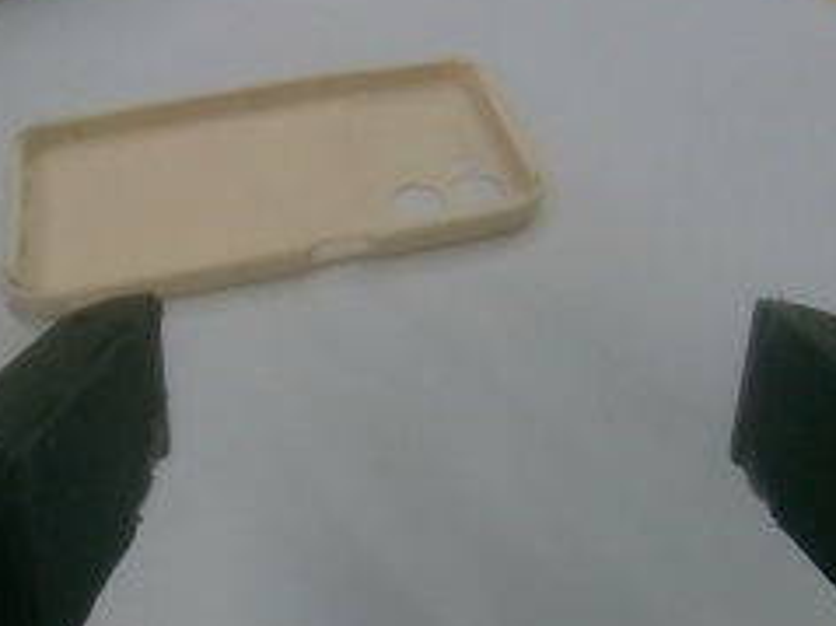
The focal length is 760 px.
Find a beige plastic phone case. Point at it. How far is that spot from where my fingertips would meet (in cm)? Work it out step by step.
Where the fingertips would meet: at (440, 326), depth ≈ 11.2 cm
Beige plastic phone case: at (197, 194), depth ≈ 25.4 cm
Forward = object depth - fingertip depth = 25.4 - 11.2 = 14.2 cm
Right of the fingertips ≈ -7.0 cm
Down from the fingertips ≈ -3.6 cm
Straight-line distance = sqrt(forward^2 + right^2 + down^2) = sqrt(14.2^2 + (-7.0)^2 + (-3.6)^2) = 16.2 cm
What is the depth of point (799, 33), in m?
0.313
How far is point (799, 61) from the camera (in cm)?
30.1
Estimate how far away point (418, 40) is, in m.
0.308
